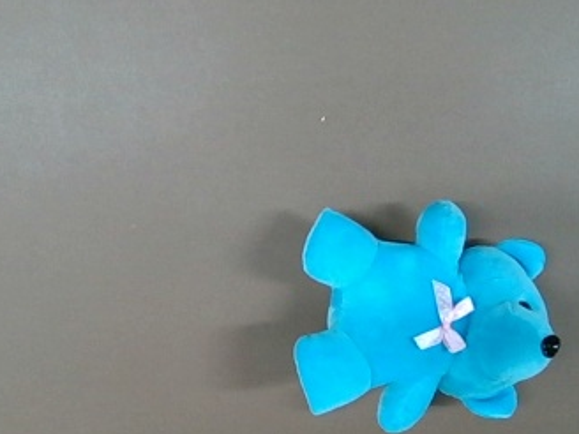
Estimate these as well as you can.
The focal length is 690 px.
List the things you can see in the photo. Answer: A blue teddy bear with a bow, on a plain surface
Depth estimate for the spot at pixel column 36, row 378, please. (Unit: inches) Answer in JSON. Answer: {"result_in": 21.7}
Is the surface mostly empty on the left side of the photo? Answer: Yes, it's mostly empty.
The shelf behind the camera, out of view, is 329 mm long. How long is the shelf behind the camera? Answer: 329 mm
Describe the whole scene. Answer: A bright blue plush bear lies on its back on a plain grey-brown surface, with its head toward the right. It has a black nose and a pale pinkish bow on its chest. The rest of the surface is almost empty, apart from a tiny pale speck.
